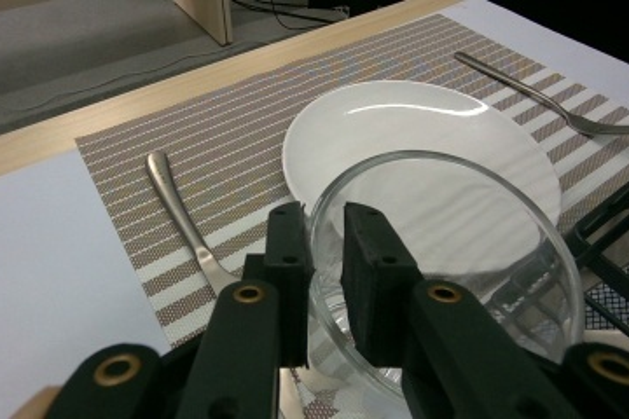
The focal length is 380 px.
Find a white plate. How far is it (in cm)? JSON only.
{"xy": [371, 117], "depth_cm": 32.9}
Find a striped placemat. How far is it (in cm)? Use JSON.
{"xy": [217, 133], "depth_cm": 32.6}
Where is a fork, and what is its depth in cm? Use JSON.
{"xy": [591, 128], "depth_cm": 33.0}
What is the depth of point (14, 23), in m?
1.829
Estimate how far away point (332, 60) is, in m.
0.402
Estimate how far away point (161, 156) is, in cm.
30.1
